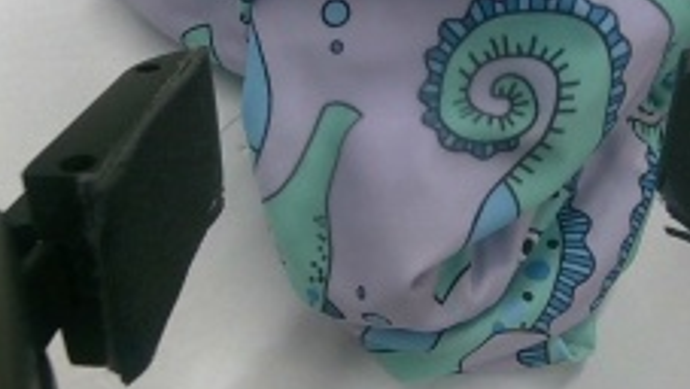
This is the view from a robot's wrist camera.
camera depth of the cloth at (439, 65) - 132 mm
point (530, 186) z-depth - 135 mm
greater camera distance (point (621, 56), point (396, 363)) - point (396, 363)
lens-to-point (156, 171) distance - 89 mm
distance point (156, 171) to the cloth at (439, 65) - 66 mm
farther target (point (545, 1), point (475, 253)) - point (475, 253)
